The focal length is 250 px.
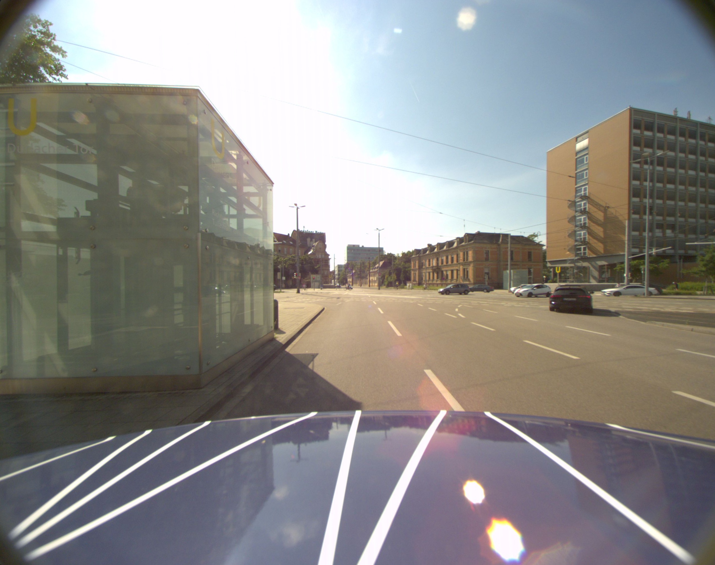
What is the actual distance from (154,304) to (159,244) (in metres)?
0.81

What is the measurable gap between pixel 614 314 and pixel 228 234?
18717 mm

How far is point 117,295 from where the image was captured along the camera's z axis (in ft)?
11.0

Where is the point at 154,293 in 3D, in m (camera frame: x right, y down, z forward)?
(-2.75, 0.12, 3.38)

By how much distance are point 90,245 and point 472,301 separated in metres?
23.7

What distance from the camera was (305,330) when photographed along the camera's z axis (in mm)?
9043

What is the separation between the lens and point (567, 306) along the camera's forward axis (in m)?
12.7

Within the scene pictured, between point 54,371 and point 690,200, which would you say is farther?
point 690,200

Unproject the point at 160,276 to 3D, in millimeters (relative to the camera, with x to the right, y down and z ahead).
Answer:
(-2660, -116, 3370)

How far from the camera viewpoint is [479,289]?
4393cm

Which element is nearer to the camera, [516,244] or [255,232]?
[255,232]

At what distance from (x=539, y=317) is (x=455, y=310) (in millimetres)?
4069

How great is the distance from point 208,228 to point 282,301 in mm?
22546

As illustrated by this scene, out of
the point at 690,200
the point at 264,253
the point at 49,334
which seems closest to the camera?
the point at 49,334

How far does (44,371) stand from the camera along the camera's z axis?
3.34m

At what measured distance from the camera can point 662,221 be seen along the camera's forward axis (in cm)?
5556

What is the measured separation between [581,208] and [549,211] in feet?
32.8

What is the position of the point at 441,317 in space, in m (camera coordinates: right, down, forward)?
(4.00, 1.53, 12.12)

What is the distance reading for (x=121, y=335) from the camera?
132 inches

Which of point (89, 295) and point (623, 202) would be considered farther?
point (623, 202)

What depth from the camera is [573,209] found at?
62110 mm

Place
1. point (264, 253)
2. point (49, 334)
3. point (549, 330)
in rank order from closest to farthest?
point (49, 334) → point (264, 253) → point (549, 330)

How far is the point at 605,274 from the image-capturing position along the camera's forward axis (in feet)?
187
